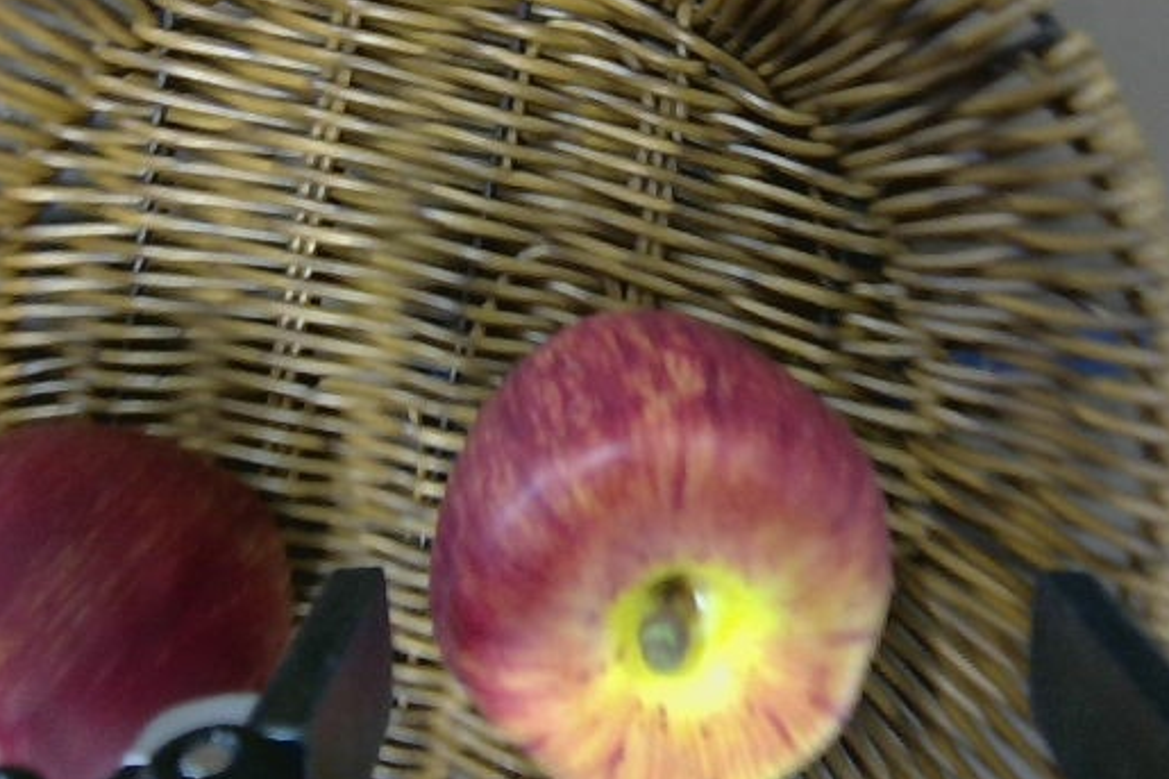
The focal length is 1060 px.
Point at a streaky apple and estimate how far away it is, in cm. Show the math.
Location: (663, 571)
Opposite edges: (479, 416), (845, 721)
Apparent span = √((845 − 479)² + (721 − 416)²) = 476 px
True span ≈ 7.8 cm
Distance from the camera = focal length × true span / apparent span = 1060 × 7.8 / 476 = 17.4 cm
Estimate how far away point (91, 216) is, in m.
0.222
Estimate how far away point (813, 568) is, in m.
0.164
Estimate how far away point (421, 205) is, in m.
0.219
